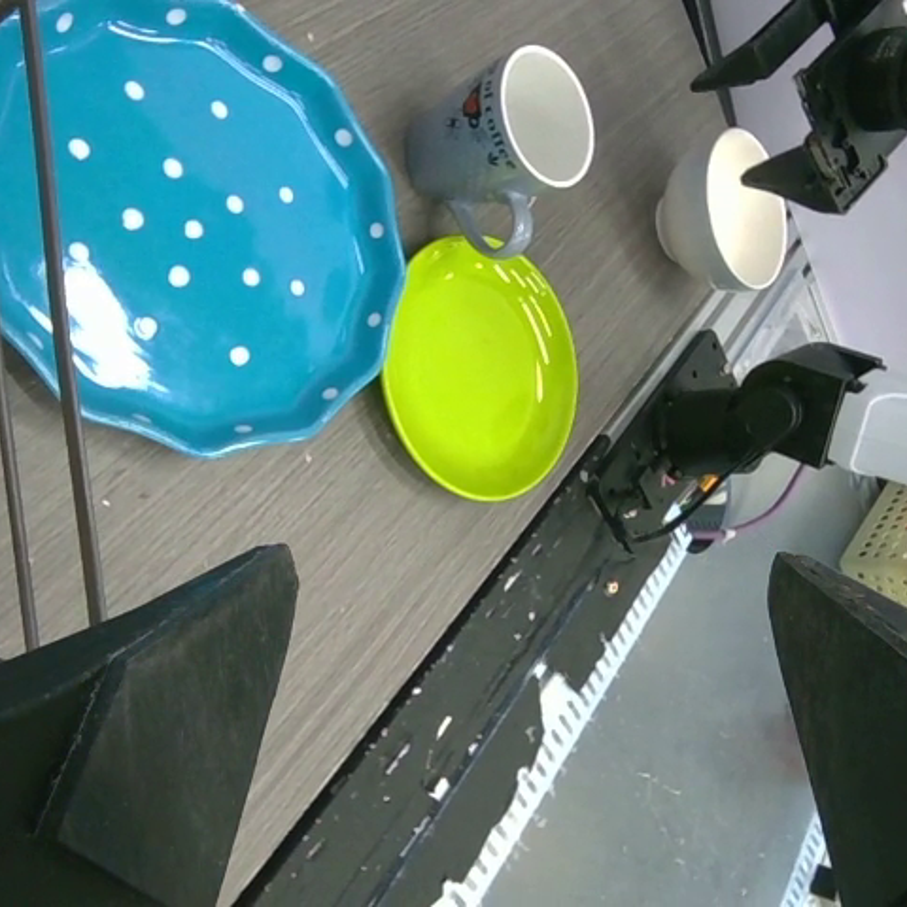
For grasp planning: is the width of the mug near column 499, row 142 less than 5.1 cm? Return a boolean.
False

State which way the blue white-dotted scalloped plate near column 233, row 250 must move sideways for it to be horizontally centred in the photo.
Right

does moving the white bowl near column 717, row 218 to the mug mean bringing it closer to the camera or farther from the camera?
Closer

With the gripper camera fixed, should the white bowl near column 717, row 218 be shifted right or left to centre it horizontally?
Left

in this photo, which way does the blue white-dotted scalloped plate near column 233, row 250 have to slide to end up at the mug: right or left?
Right

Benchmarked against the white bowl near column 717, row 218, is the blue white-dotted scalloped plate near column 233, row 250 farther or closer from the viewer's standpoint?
Closer

